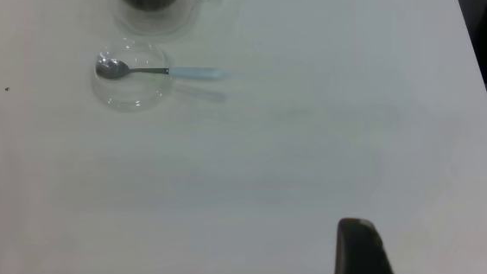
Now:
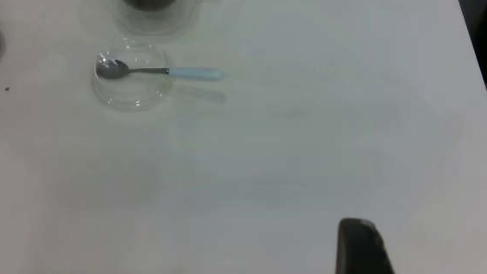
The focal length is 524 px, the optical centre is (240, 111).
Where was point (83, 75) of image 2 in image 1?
[82, 75]
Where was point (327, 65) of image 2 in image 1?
[327, 65]
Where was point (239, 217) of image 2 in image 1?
[239, 217]
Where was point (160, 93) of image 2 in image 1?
[159, 93]
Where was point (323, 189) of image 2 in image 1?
[323, 190]
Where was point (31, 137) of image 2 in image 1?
[30, 136]
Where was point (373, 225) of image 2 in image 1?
[372, 225]
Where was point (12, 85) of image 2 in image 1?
[11, 84]
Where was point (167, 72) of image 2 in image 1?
[167, 72]
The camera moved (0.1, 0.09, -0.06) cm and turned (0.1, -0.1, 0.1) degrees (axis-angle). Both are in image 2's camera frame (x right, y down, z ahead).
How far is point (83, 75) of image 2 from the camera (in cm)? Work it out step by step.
In image 1: (82, 75)
Lens distortion: small
Without the rotation = (82, 75) rotated by (-0.1, 0.1, -0.1) degrees = (83, 76)
Shift in y = 76 - 75 = 1 px, too small to triangulate
Estimated depth ≈ 56.8 cm
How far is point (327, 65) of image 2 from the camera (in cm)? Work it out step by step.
In image 1: (327, 65)
Lens distortion: small
Without the rotation = (327, 65) rotated by (-0.1, 0.1, -0.1) degrees = (328, 66)
Shift in x = 328 - 327 = 1 px, too small to triangulate
Estimated depth ≈ 57.9 cm
